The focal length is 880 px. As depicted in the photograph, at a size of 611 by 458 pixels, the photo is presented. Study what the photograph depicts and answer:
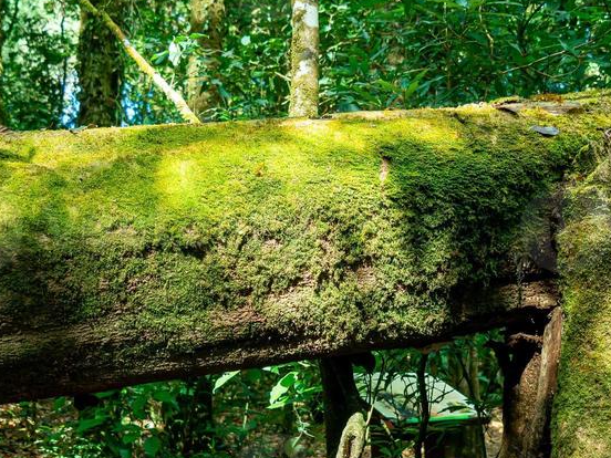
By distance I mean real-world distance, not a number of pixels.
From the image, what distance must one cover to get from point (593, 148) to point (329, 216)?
0.96 m

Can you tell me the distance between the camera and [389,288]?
97.5 inches

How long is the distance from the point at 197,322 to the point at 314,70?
2922 mm

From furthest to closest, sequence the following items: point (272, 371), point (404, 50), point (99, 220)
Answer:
point (272, 371), point (404, 50), point (99, 220)

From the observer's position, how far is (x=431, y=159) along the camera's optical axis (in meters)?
2.61

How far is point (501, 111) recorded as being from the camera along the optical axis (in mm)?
2885

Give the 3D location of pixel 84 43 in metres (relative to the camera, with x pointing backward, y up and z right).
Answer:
(-11.70, 2.41, -2.86)

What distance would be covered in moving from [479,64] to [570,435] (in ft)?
9.00

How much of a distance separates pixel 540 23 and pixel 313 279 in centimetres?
307

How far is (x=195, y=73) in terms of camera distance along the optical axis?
305 inches

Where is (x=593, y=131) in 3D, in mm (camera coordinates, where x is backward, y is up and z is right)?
(-2848, 320, 949)

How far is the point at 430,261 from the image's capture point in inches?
99.8

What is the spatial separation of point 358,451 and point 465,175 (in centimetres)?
87

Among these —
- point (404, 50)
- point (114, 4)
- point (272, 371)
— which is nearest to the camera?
point (404, 50)

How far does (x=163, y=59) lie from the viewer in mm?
9299

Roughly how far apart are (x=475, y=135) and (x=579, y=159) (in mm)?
358

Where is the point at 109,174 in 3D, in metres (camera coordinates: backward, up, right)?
(-2.31, 0.14, -0.51)

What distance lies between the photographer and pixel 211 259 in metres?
2.29

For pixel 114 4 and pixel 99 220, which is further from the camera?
pixel 114 4

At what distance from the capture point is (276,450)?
6933 mm

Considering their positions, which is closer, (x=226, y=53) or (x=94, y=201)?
(x=94, y=201)

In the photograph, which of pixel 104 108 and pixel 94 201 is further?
pixel 104 108

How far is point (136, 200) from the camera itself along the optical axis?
228 centimetres
